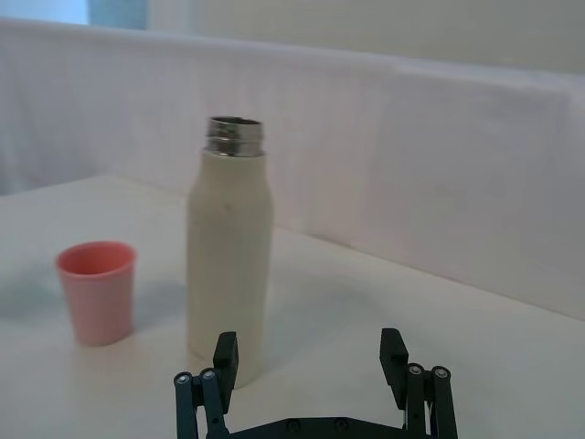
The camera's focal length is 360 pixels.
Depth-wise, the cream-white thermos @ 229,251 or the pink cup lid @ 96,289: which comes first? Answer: the cream-white thermos
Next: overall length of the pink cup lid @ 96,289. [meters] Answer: 0.100m
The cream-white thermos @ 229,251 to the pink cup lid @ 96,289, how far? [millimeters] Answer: 140mm
